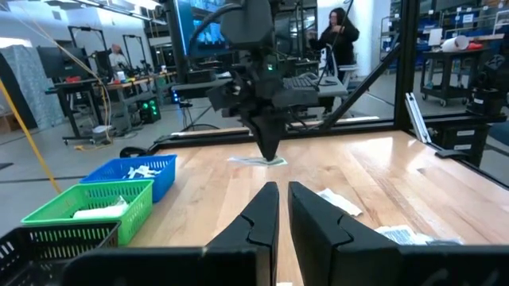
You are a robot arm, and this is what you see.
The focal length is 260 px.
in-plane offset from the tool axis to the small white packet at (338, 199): 5.0 in right and 6.9 in down
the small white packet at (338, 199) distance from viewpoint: 17.0 in
